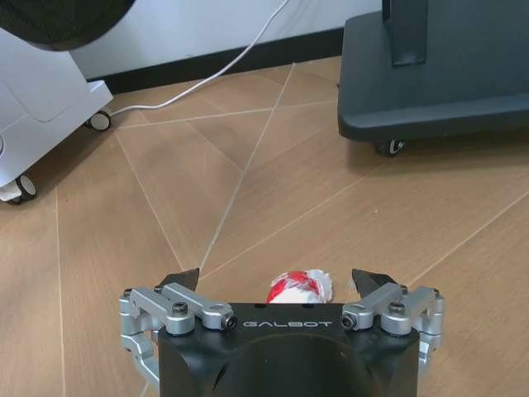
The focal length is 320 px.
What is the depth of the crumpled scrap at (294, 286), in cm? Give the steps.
Real size ≈ 5.4 cm
Edge pixels: (270, 286), (331, 286)
Apparent size = 331 − 270 = 61 px
Depth = focal length × real size / apparent size = 320 × 5.4 / 61 = 28.3 cm
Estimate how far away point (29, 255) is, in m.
0.46
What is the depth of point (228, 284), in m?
0.34
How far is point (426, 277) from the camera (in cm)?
28.6
